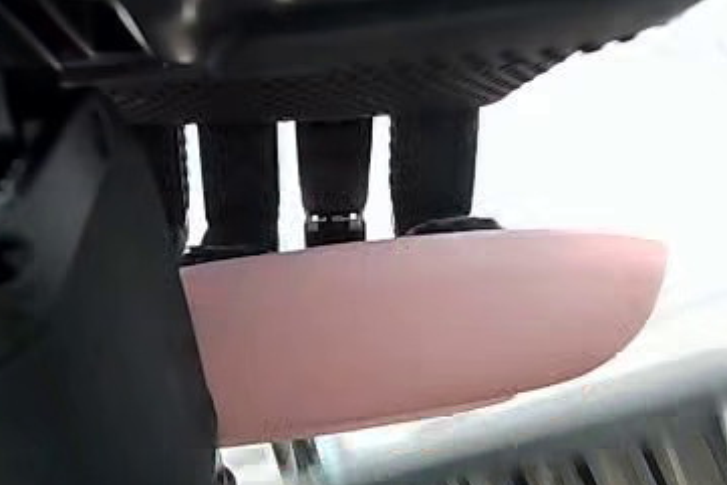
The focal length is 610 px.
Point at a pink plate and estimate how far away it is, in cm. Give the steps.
Location: (347, 337)
Opposite edges: (420, 239), (443, 412)
Size in pixels = sqrt((443 - 420)^2 + (412 - 239)^2) = 175 px
Actual size ≈ 2.6 cm
Distance = focal length * actual size / size in pixels = 610 * 2.6 / 175 = 9.1 cm
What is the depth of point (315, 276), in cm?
8.4
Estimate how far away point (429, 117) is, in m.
0.111
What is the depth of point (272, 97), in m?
0.082
